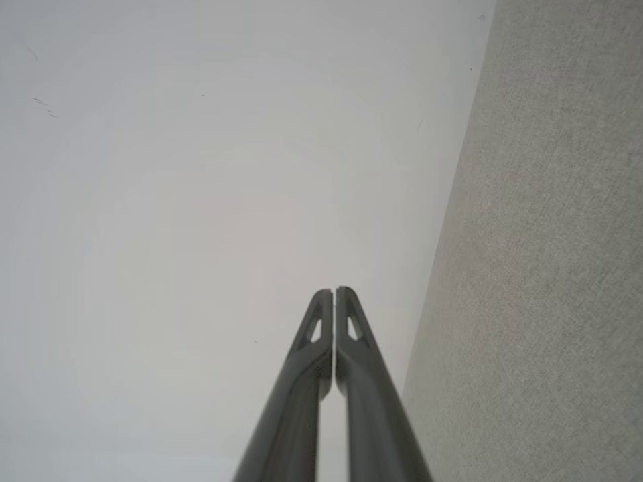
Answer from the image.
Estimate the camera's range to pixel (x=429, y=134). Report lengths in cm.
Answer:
about 55.6 cm
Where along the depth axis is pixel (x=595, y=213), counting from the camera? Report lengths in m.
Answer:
about 0.171 m
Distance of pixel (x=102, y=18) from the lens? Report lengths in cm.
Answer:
about 48.8 cm
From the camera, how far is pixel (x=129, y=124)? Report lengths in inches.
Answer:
about 21.8 in
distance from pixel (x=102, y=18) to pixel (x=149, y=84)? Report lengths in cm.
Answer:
about 10.7 cm
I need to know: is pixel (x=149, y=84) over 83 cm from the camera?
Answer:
no
